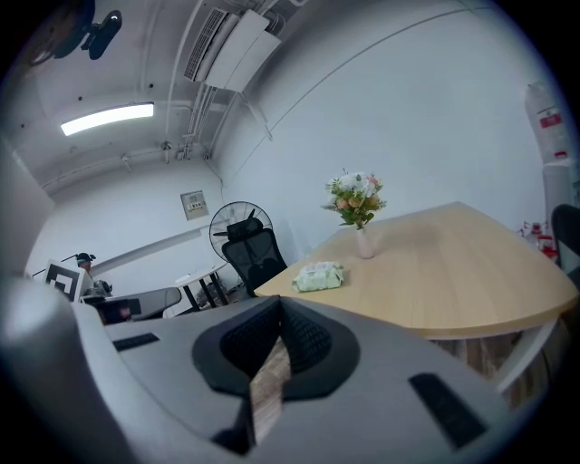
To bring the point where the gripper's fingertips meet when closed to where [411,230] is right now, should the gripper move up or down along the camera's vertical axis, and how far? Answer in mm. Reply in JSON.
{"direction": "up", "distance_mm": 58}

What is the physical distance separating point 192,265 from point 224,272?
0.634 m

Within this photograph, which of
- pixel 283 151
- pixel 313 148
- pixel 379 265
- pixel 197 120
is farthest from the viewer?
pixel 197 120

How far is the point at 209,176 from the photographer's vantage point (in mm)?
2654

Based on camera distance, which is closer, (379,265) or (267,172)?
(379,265)

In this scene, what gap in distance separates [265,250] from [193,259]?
6.157ft

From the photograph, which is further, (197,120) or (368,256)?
(197,120)

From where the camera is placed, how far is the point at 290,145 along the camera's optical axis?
4.440 ft

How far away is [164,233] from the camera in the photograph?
78.20 inches

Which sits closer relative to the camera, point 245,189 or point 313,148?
point 313,148

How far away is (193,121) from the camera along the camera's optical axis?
1.610 metres

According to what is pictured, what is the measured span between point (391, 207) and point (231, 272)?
280.6 centimetres

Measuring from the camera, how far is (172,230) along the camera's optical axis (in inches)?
82.26

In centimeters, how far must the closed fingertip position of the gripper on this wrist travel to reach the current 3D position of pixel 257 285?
111.6

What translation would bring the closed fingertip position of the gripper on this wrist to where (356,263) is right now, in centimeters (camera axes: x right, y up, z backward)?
(29.6, -7.3, -39.6)

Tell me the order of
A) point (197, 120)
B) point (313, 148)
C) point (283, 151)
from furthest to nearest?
point (197, 120) → point (283, 151) → point (313, 148)

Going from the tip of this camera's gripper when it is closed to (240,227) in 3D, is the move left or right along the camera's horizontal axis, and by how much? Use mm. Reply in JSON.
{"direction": "left", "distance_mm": 396}

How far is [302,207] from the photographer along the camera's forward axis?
60.12 inches

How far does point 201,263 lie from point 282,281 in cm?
240.2

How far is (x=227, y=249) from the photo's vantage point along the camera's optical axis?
1132mm

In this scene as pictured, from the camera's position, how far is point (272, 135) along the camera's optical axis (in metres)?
1.471

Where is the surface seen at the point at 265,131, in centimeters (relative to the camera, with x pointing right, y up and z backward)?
(-22.9, 126.4, -150.1)

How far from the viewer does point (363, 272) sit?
42.4cm

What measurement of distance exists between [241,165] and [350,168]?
1.747 meters

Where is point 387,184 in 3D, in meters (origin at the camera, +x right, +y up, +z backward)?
(0.786, 0.360, -0.868)

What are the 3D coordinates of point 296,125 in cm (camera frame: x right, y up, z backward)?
(13.2, 110.8, -121.5)

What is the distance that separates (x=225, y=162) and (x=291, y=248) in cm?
212.0
